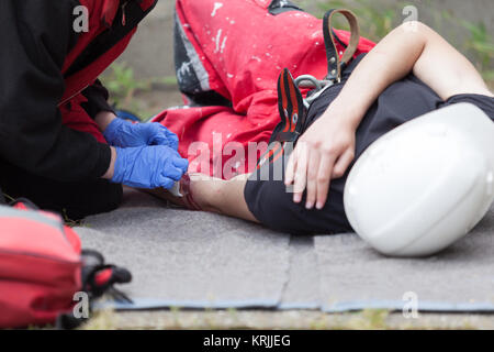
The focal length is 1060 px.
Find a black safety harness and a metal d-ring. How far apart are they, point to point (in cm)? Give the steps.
Black safety harness: at (293, 87), depth ≈ 203.7 cm
Metal d-ring: at (313, 85), depth ≈ 218.3 cm
Offset across the image ≈ 5.0 cm
Depth offset = 218.3 - 203.7 = 14.6 cm
Distance = √(offset across the image² + depth offset²) = √(5.0² + 14.6²) = 15.4 cm
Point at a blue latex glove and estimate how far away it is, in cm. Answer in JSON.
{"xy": [148, 166], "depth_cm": 207.5}
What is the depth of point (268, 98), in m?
2.250
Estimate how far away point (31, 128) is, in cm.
187.5
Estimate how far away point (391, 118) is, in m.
1.952
